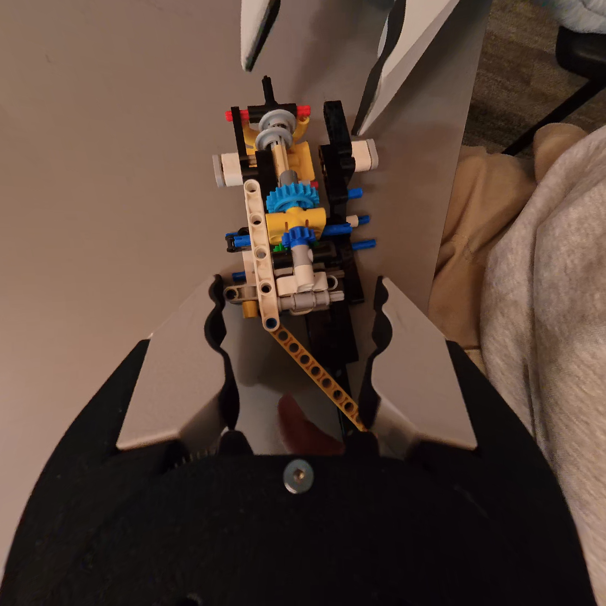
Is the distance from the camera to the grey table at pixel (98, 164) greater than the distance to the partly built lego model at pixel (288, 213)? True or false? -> true
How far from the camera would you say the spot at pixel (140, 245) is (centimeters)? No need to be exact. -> 15 cm
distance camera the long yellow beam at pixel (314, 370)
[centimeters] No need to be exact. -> 13 cm
